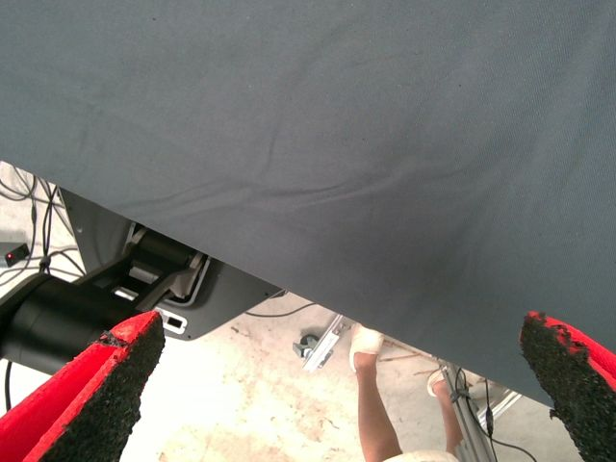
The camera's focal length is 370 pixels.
Of point 18,211 and point 93,30, the camera is closer to point 93,30.
Measured point to point, point 176,220 and point 446,259 are 20.1 centimeters apart.
The distance separating point 517,214 and point 336,172 is roughly 13.0 centimeters.
